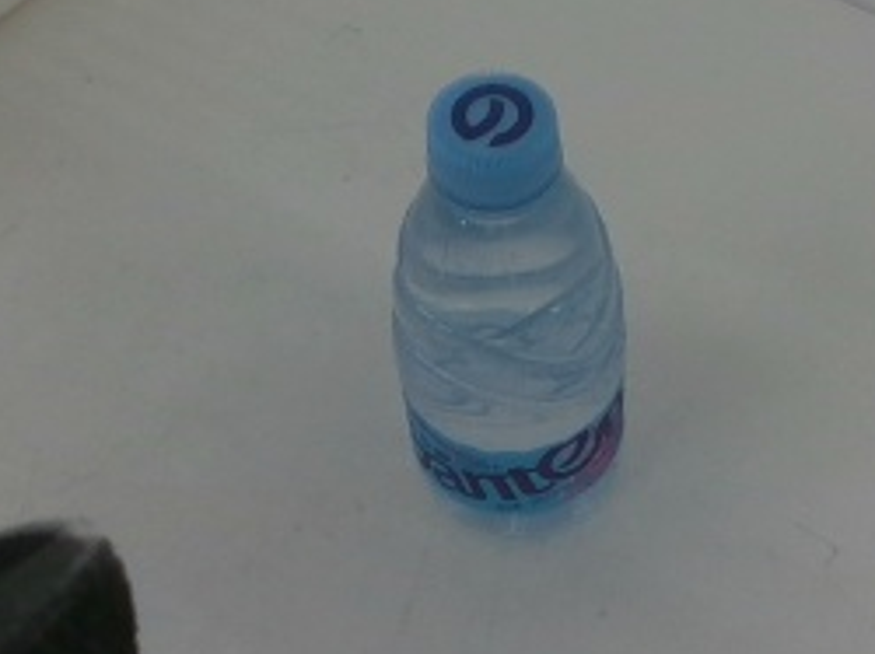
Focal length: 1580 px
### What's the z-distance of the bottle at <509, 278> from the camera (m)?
0.398 meters.

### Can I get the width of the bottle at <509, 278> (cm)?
6.1 centimeters.

